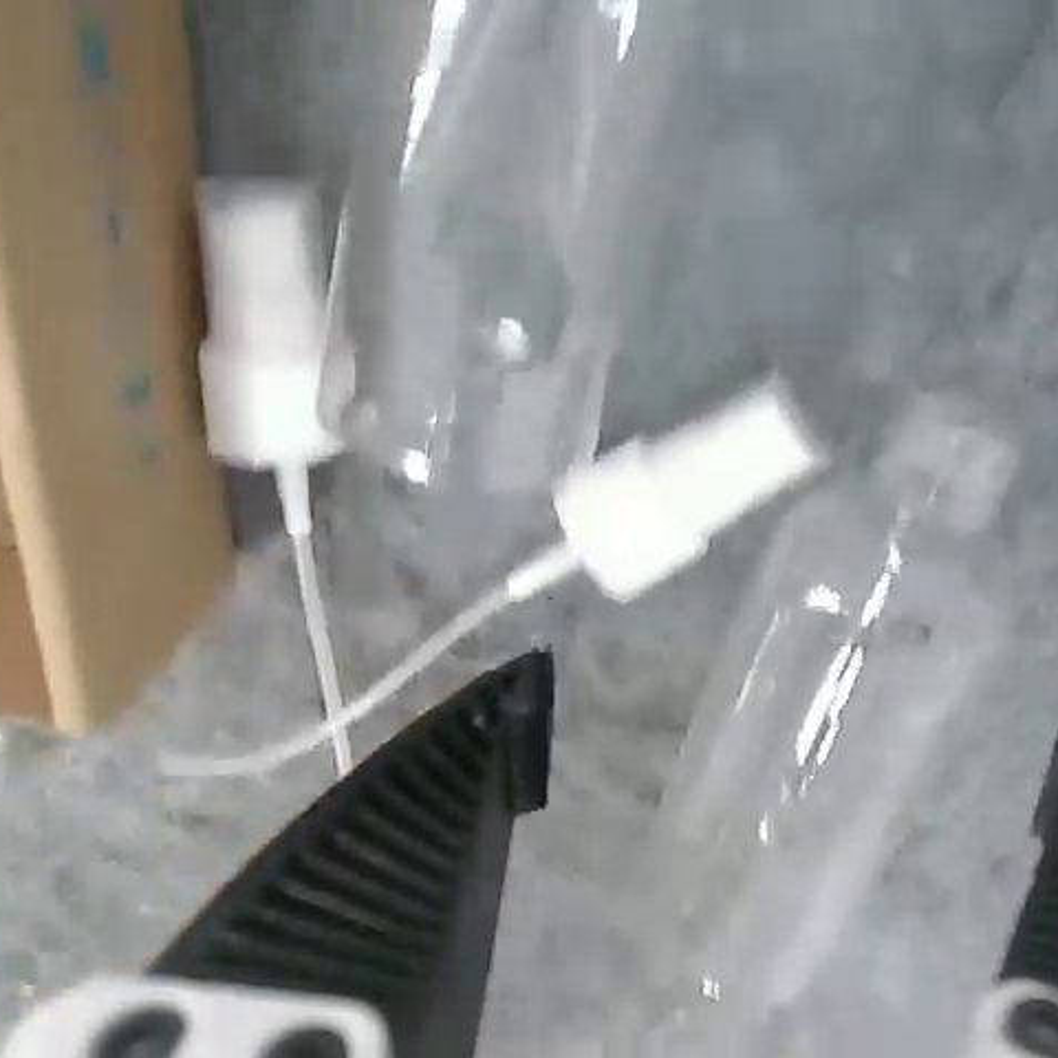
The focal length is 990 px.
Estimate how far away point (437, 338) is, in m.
0.161
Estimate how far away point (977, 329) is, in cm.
15.6
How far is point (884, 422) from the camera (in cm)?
16.3
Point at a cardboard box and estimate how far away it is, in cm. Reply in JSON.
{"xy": [80, 552], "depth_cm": 13.1}
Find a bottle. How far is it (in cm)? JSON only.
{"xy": [865, 633], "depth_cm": 18.3}
